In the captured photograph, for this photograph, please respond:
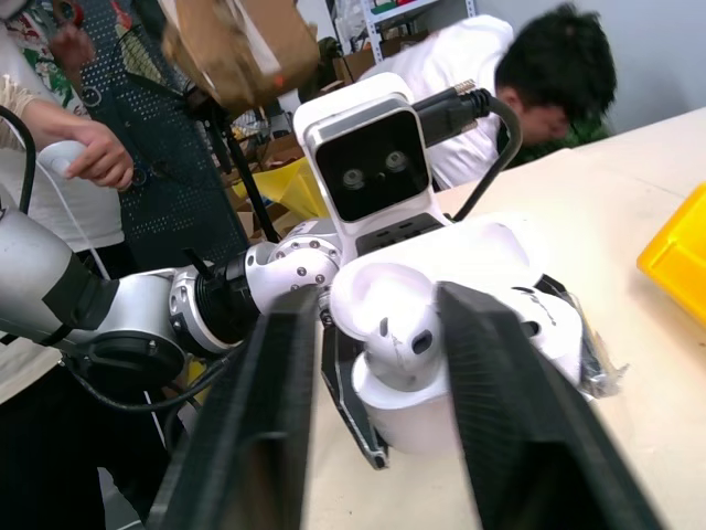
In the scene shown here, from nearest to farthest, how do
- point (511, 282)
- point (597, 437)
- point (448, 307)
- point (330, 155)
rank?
point (597, 437) → point (448, 307) → point (511, 282) → point (330, 155)

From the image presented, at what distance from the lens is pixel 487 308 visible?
7.8 cm

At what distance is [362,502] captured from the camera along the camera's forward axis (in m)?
0.249

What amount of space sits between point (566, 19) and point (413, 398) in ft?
3.200

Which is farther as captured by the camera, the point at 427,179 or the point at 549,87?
the point at 549,87

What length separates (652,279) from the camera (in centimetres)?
30.3

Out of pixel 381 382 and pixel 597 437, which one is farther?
pixel 381 382

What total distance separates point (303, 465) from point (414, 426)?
1.52 inches

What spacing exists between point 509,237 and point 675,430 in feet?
0.643

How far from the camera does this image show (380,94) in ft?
0.521

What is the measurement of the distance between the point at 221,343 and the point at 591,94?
87.7 cm

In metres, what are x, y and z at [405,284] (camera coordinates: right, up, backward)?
(0.014, -0.005, -0.102)

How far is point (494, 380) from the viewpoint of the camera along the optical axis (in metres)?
0.066

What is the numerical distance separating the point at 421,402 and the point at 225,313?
0.669 ft

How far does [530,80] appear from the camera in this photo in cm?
86.1

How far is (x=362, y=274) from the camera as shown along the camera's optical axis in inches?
4.66

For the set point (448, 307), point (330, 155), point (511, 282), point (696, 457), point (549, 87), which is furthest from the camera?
point (549, 87)

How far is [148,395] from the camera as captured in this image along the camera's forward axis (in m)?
0.314

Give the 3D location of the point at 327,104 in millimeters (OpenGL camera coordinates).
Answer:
(-7, 60, -164)

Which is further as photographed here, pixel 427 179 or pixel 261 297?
pixel 261 297

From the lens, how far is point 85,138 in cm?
62.2

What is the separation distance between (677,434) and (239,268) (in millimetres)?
262

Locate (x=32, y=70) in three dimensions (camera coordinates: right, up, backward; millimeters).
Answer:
(-581, 361, -801)
